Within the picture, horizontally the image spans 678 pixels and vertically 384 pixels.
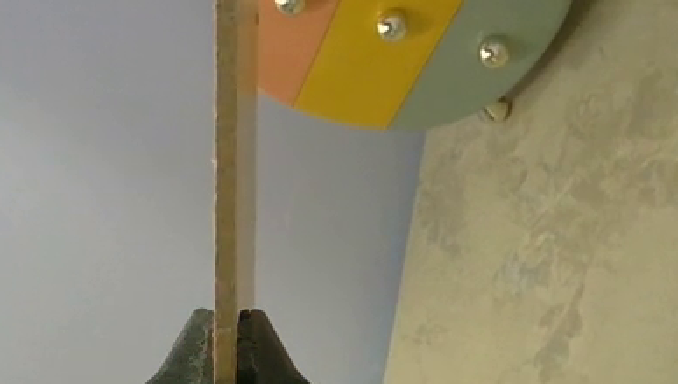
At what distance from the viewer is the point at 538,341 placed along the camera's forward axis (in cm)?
54.3

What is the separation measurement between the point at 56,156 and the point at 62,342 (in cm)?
18.7

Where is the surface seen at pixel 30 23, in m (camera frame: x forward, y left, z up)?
(0.732, 0.306, 0.167)

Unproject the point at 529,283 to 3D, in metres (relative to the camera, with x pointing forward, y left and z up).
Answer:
(0.569, -0.135, -0.067)

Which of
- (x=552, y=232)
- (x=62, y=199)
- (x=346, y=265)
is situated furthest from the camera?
(x=346, y=265)

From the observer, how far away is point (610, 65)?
20.99 inches

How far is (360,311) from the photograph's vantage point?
0.814 metres

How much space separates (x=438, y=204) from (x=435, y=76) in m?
0.189

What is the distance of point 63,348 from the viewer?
730mm

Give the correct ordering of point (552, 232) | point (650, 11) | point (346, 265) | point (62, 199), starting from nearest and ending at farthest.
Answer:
point (650, 11) → point (552, 232) → point (62, 199) → point (346, 265)

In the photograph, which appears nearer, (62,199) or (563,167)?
(563,167)

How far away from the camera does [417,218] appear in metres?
0.784

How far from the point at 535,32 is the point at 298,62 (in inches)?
6.57

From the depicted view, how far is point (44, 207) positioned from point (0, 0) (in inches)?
8.18

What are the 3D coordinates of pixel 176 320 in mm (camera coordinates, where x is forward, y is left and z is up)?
(764, 169, -132)

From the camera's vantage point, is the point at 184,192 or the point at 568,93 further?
the point at 184,192

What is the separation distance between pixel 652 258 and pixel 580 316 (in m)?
0.069

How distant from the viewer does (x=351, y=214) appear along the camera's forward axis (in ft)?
2.670

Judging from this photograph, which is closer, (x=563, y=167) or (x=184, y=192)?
(x=563, y=167)

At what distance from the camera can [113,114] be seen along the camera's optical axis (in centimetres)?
75.2

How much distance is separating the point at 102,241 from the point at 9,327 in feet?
0.414

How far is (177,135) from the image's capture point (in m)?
0.770

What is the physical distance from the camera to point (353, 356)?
2.656 feet
